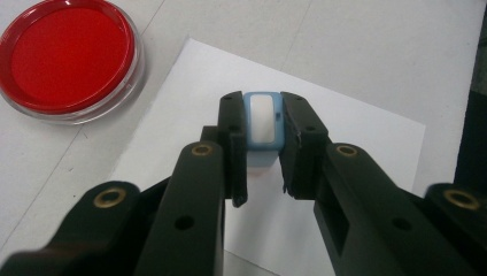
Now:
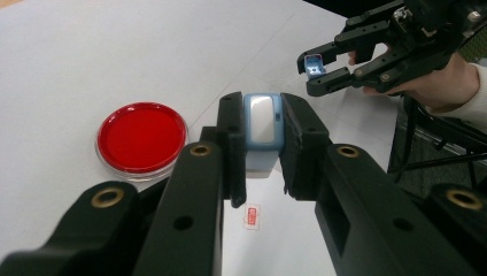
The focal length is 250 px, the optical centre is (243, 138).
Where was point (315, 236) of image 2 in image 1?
hidden
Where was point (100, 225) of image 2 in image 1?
on the gripper
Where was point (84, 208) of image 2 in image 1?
on the gripper
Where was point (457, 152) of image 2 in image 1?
out of view
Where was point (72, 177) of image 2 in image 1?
out of view
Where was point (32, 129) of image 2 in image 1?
out of view
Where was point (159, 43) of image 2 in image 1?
out of view
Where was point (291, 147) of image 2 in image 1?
on the gripper
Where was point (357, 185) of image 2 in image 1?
on the gripper
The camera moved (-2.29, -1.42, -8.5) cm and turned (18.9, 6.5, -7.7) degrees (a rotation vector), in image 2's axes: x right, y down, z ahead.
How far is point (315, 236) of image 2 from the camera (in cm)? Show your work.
Match in image 1: hidden, so can't triangulate
Estimated depth ≈ 21.2 cm
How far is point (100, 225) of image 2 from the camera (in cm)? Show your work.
Match in image 1: it moves with the camera, so can't triangulate
Estimated depth ≈ 5.2 cm
